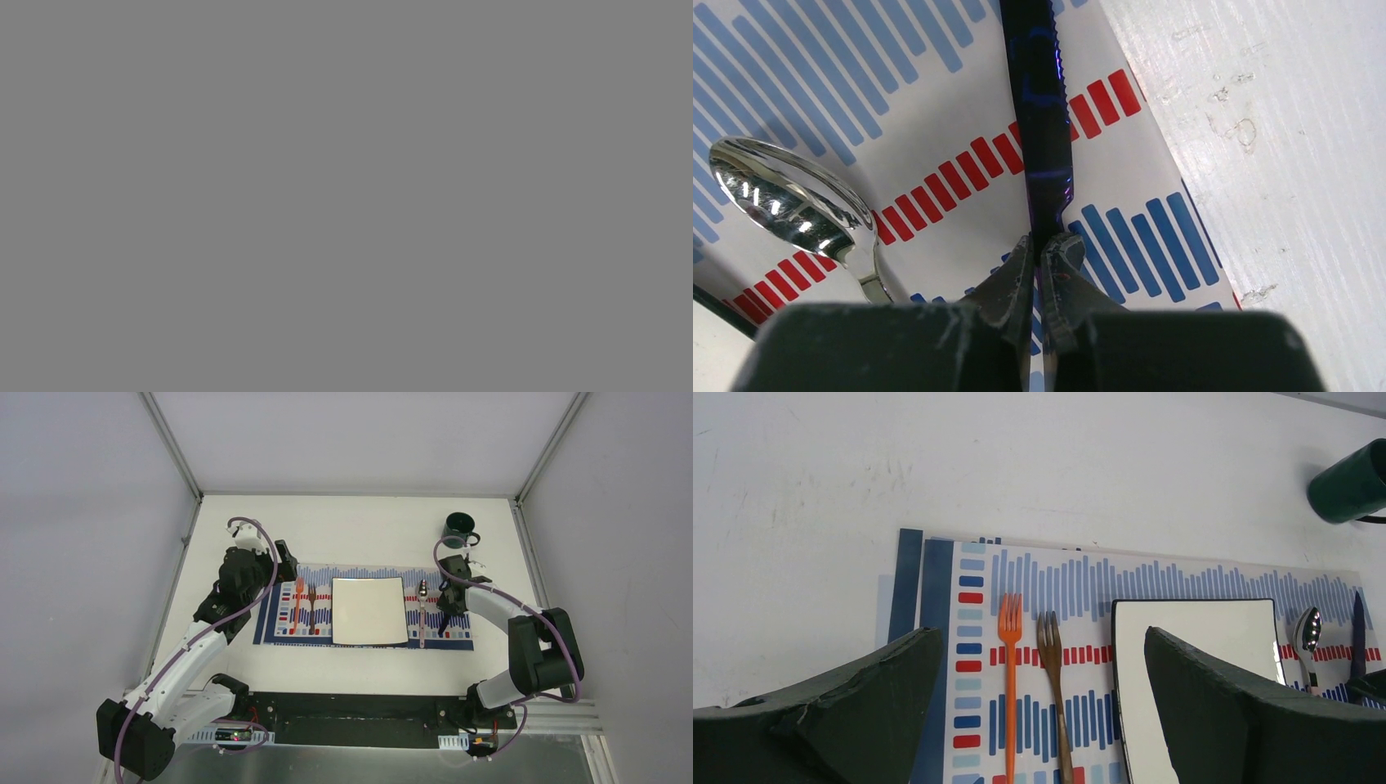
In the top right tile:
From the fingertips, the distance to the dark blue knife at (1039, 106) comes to 5.6 cm.
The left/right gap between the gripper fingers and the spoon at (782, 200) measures 8.9 cm to the left.
